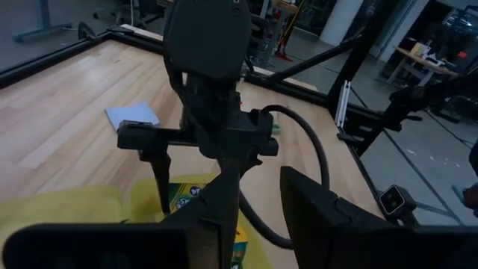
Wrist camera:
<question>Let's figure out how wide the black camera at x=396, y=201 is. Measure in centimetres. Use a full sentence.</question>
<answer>The black camera at x=396, y=201 has a width of 5.1 cm.</answer>
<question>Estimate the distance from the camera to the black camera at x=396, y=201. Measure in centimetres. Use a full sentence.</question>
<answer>Looking through the camera, the black camera at x=396, y=201 is about 43.6 cm away.</answer>
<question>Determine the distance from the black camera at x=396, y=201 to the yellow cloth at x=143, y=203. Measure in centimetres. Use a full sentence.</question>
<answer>The vector from the black camera at x=396, y=201 to the yellow cloth at x=143, y=203 has a length of 42.9 cm.</answer>
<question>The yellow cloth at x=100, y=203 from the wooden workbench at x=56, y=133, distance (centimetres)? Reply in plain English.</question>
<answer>Straight-line distance, the yellow cloth at x=100, y=203 to the wooden workbench at x=56, y=133: 15.4 cm.</answer>
